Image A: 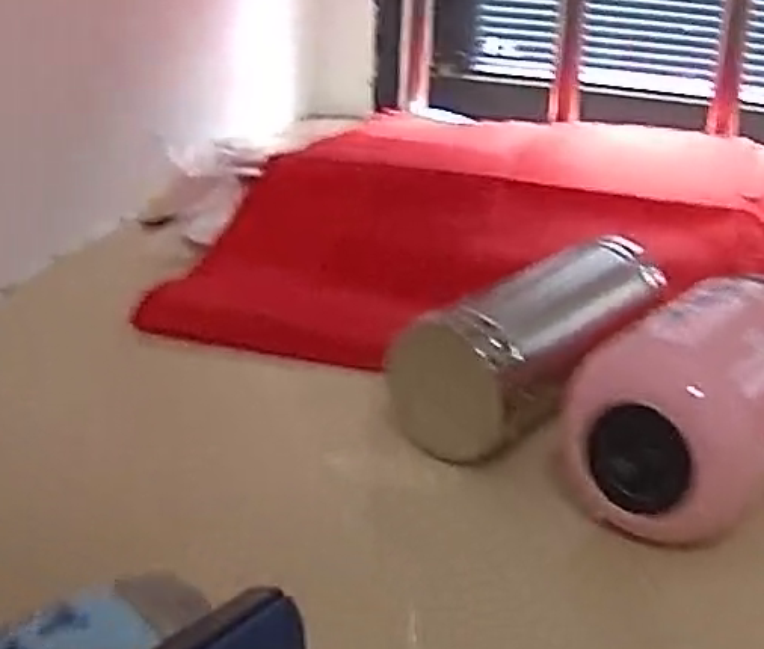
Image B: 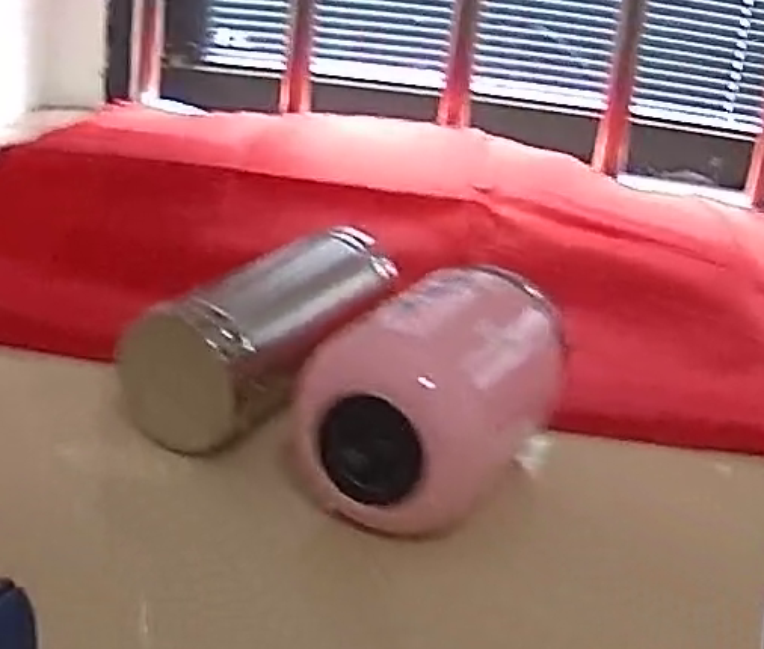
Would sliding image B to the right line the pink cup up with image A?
yes
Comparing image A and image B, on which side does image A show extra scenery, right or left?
left
